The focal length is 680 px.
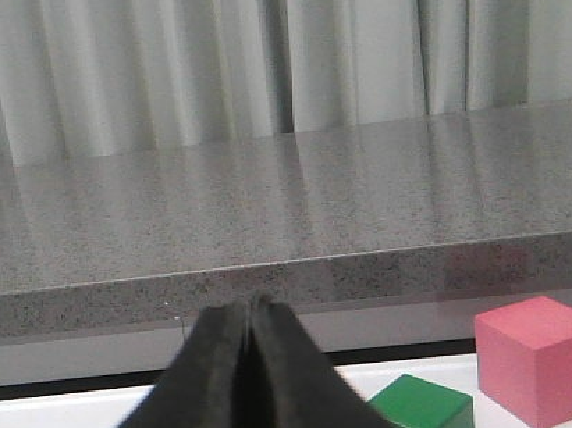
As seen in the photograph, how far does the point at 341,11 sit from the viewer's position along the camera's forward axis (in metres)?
1.071

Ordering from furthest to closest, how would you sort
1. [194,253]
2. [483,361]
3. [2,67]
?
[2,67] > [194,253] > [483,361]

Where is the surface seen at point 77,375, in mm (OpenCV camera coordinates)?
(-175, 135, 570)

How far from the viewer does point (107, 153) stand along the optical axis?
3.600 feet

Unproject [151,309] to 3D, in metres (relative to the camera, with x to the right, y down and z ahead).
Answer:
(-0.108, 0.076, 0.547)

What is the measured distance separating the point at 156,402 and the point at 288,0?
102.1cm

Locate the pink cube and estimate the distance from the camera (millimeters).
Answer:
[540,360], 452 millimeters

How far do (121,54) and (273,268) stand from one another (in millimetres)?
661

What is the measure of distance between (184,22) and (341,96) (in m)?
0.276

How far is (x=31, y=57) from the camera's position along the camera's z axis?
3.533ft

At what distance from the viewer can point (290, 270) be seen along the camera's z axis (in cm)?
53.7

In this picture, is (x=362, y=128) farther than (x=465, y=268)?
Yes

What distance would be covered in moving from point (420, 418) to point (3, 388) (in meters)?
0.361

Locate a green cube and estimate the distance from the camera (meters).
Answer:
(427, 417), 0.410 meters

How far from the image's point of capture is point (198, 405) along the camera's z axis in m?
0.080

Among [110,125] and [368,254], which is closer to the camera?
[368,254]

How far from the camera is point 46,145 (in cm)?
111.4

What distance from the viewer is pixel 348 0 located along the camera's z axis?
1.054m

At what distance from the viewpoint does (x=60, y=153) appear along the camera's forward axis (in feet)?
3.722
